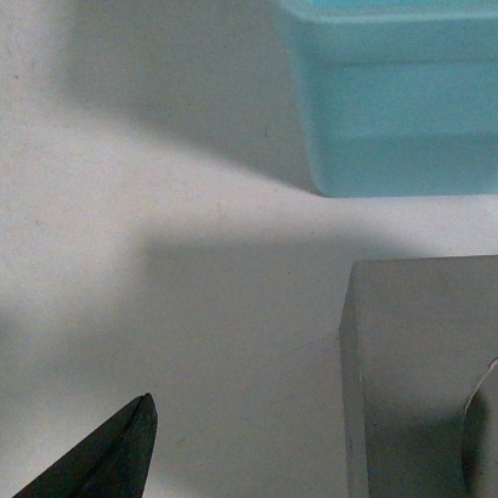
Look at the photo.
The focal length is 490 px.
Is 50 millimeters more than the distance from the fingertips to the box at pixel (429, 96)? no
